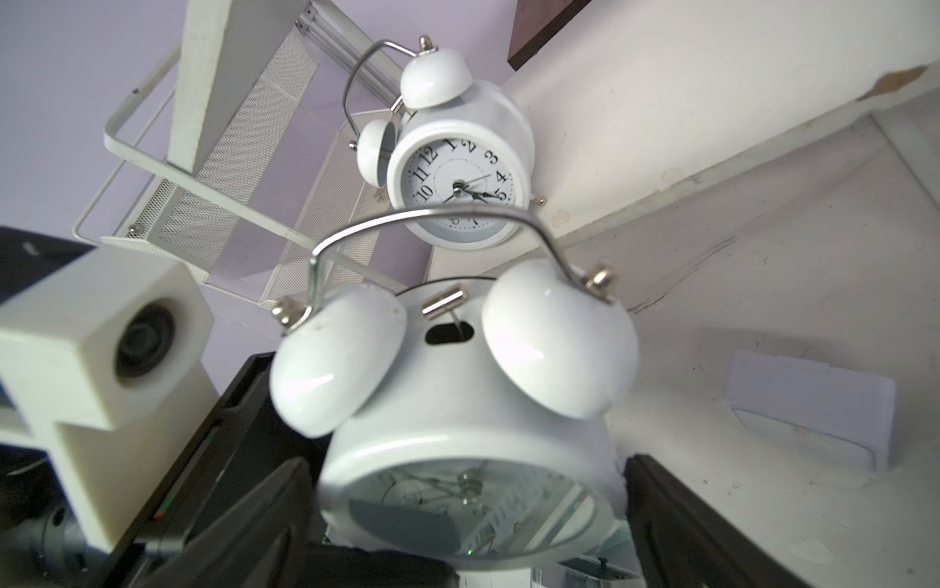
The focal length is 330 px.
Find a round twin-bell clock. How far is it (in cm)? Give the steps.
Pixel: (461, 382)
Edge pixels: (271, 374), (622, 395)
Size in pixels = √((622 − 271)² + (395 − 374)²) = 352 px
Real size ≈ 7.9 cm
Distance = focal length × real size / size in pixels = 330 × 7.9 / 352 = 7.4 cm
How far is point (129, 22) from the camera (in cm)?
44.6
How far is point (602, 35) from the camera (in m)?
0.23
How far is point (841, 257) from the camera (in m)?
0.22
